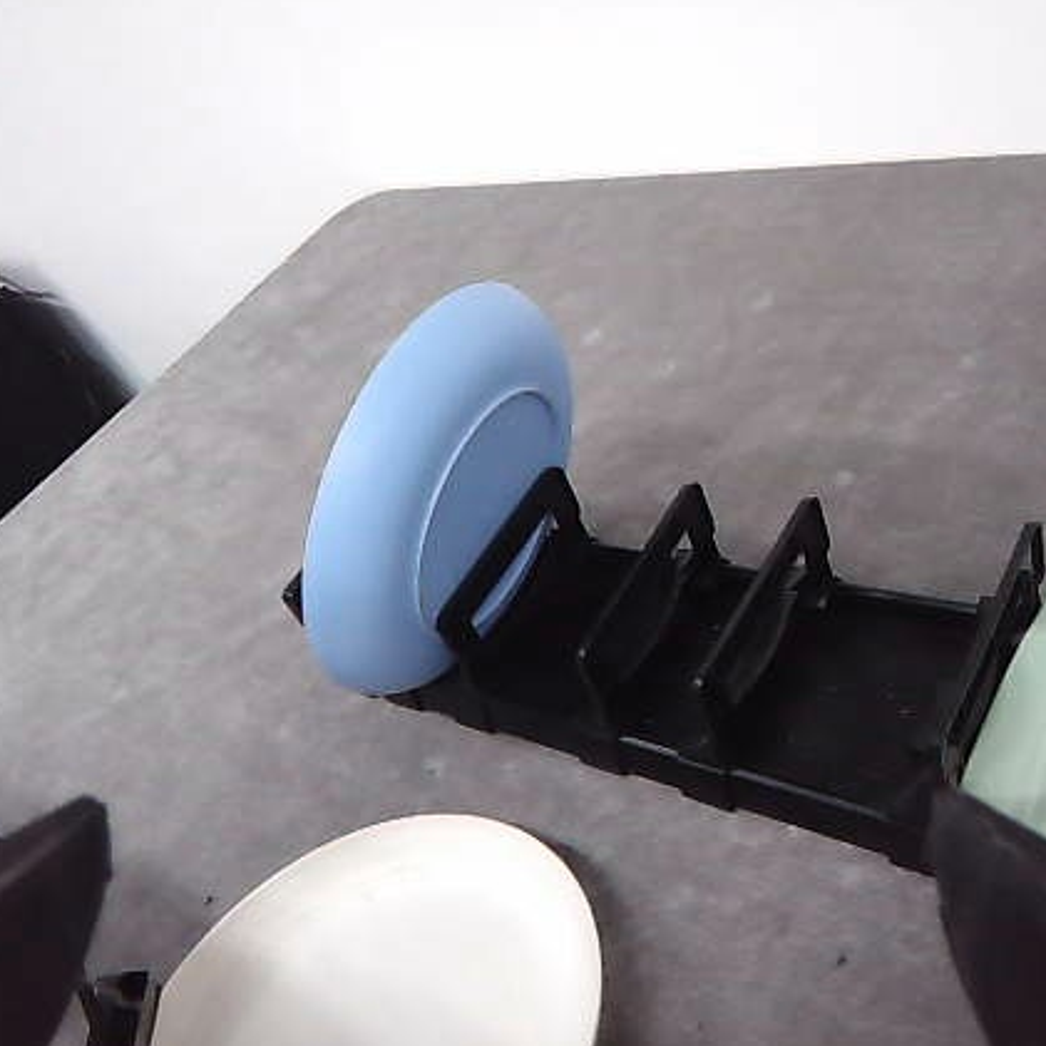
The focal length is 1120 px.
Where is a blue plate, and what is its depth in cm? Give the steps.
Pixel: (458, 416)
Edge pixels: (326, 668), (533, 303)
Size in the image = √((533 − 326)² + (668 − 303)²) = 420 px
True size ≈ 18.5 cm
Distance = focal length × true size / size in the image = 1120 × 18.5 / 420 = 49.3 cm
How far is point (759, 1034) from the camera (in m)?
0.400
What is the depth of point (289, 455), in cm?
82.1
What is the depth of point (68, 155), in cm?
140.4
